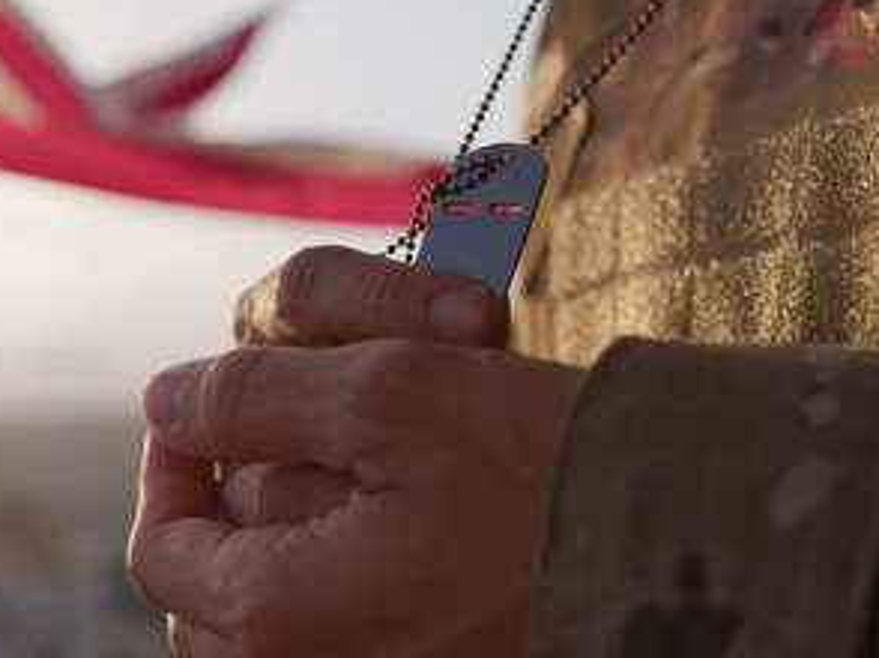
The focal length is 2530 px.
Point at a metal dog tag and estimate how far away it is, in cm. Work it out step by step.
Location: (485, 216)
Edges: (458, 270), (524, 148)
Size in pixels = √((524 − 458)² + (270 − 148)²) = 139 px
Real size ≈ 3.3 cm
Distance = focal length × real size ÷ size in pixels = 2530 × 3.3 ÷ 139 = 60.1 cm
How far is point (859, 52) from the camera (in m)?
0.64
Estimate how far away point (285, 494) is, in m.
0.54
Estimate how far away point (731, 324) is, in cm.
66.1
